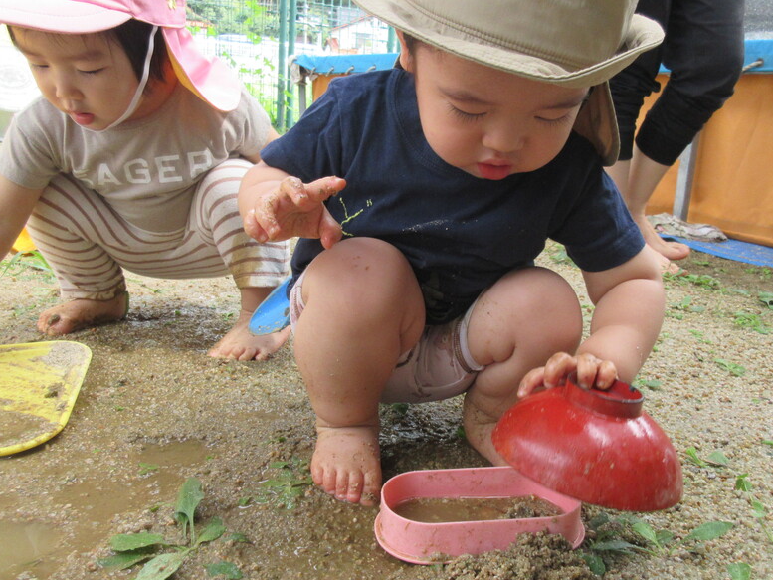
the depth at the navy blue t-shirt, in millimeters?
Approximately 705 millimeters
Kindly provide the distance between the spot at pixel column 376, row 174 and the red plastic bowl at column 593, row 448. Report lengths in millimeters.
Approximately 260 millimeters
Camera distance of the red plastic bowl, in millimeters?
Approximately 559 millimeters
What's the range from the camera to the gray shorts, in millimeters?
Approximately 765 millimeters
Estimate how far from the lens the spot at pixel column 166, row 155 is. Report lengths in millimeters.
Approximately 966 millimeters
